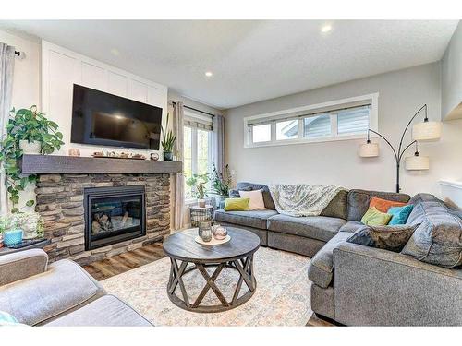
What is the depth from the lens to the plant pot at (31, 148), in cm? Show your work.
Edge pixels: (19, 146), (41, 147)
True size across the view ≈ 23.8 cm
Apparent size = √((41 − 19)² + (147 − 146)²) = 22 px
Focal length ≈ 220 px
Depth = focal length × true size / apparent size = 220 × 23.8 / 22 = 238.0 cm
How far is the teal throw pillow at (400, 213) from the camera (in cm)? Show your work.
Edge pixels: (387, 212), (411, 212)
True size across the view ≈ 24.9 cm
Apparent size = 411 − 387 = 24 px
Depth = focal length × true size / apparent size = 220 × 24.9 / 24 = 228.2 cm
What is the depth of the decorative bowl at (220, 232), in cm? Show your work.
Edge pixels: (219, 224), (219, 240)
True size across the view ≈ 15.8 cm
Apparent size = 240 − 224 = 16 px
Depth = focal length × true size / apparent size = 220 × 15.8 / 16 = 217.2 cm
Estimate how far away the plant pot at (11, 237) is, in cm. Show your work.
Edge pixels: (3, 237), (23, 237)
True size across the view ≈ 18.6 cm
Apparent size = 23 − 3 = 20 px
Depth = focal length × true size / apparent size = 220 × 18.6 / 20 = 204.6 cm
